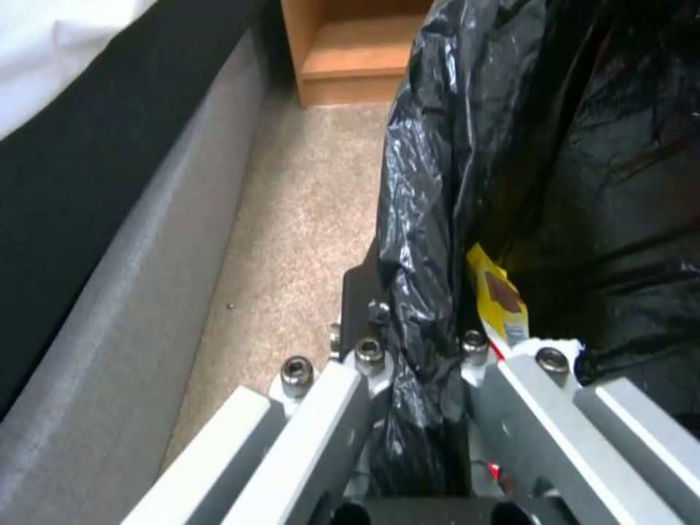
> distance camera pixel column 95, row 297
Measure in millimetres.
Approximately 366 millimetres.
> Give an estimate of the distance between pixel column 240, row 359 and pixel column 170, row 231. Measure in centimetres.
It's about 16.7 centimetres.
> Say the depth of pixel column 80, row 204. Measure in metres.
0.347 metres from the camera.
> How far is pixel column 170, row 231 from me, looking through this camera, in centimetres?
It's roughly 45.6 centimetres from the lens.
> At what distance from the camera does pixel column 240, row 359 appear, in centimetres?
Its depth is about 51.7 centimetres.
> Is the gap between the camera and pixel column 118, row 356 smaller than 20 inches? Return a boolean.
True
